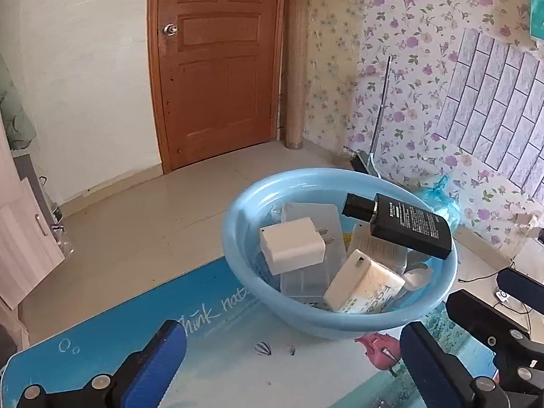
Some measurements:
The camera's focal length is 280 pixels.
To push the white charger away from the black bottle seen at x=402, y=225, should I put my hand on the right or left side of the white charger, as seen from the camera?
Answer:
right
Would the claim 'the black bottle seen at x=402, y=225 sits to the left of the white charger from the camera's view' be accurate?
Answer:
no
